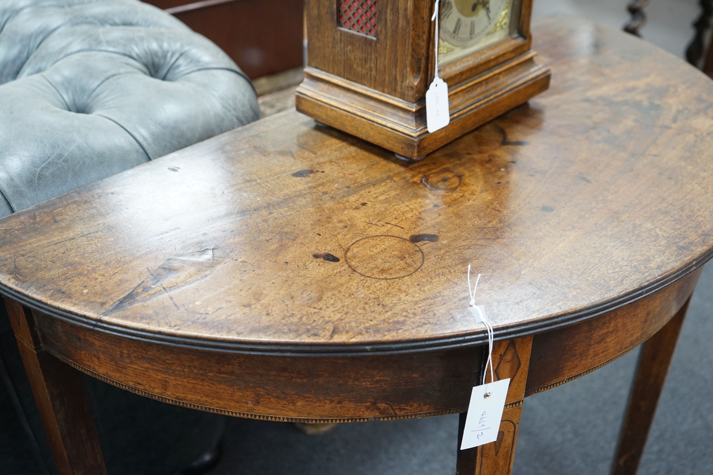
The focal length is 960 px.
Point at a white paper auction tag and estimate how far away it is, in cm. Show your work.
Location: (485, 414)
Edge pixels: (470, 448), (500, 379)
Apparent size = sqrt((500 - 470)**2 + (448 - 379)**2) = 75 px
Physical size ~ 6.0 cm
Depth = focal length * physical size / apparent size = 960 * 6.0 / 75 = 76.8 cm
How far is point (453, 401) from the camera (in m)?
0.769
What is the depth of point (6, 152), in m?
0.908
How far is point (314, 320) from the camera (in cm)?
71.7
